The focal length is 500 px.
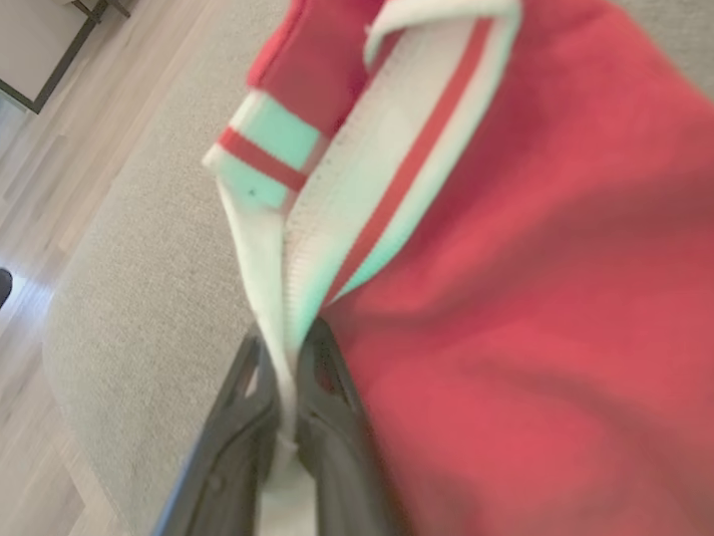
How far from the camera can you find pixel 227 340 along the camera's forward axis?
245 mm

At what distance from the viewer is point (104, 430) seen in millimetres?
284

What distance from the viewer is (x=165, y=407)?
0.848ft

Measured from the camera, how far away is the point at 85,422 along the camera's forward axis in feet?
0.98

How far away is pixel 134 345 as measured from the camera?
298mm

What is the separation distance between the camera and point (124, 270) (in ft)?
1.14

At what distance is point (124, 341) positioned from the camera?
1.008 feet

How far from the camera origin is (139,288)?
321 mm

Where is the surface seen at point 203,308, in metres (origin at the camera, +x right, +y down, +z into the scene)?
(-0.086, 0.023, 0.268)

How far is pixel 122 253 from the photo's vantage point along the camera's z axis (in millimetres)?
361

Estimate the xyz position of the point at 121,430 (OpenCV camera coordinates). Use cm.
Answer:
(-14.0, 9.7, 27.5)
